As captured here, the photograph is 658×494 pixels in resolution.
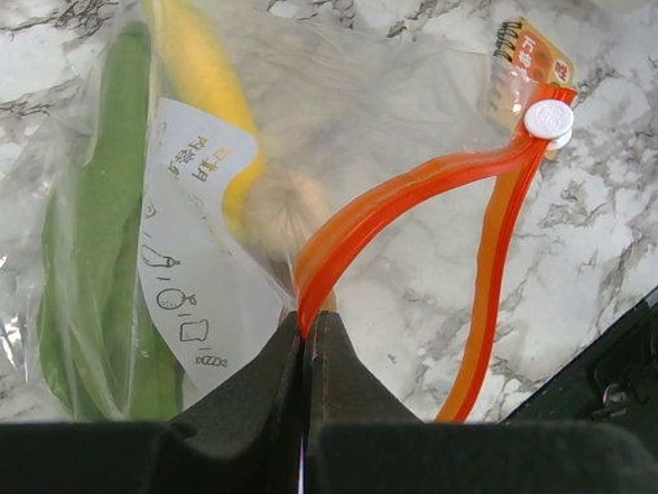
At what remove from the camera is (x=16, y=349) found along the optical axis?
0.298 m

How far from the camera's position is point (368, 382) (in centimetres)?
9.5

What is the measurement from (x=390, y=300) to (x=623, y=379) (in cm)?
24.5

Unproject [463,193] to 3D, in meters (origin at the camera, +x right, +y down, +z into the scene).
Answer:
(0.106, -0.042, 0.446)

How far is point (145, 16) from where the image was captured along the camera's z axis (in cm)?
32.7

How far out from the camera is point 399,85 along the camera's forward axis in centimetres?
43.2

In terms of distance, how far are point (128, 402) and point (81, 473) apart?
257mm

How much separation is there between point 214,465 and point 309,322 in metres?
0.088

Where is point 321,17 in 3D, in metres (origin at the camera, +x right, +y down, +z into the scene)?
(-0.005, -0.166, 0.408)

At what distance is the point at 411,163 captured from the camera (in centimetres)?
42.6

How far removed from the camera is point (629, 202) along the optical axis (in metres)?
0.536

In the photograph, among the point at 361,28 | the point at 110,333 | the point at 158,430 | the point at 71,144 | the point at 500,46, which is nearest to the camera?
the point at 158,430

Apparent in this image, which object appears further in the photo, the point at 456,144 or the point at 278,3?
the point at 456,144

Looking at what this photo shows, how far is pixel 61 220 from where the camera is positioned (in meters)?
0.305

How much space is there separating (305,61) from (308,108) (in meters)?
0.034

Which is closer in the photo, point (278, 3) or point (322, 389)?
point (322, 389)

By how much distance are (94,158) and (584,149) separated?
42.2 cm

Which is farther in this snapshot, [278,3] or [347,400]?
[278,3]

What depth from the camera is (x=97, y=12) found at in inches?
13.35

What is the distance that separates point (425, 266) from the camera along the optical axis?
420mm

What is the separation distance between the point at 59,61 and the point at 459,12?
1.027 ft

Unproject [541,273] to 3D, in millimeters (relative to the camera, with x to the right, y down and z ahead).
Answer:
(179, 22, 472)

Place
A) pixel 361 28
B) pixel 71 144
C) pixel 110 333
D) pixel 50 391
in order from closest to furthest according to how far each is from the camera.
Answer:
pixel 110 333, pixel 50 391, pixel 71 144, pixel 361 28
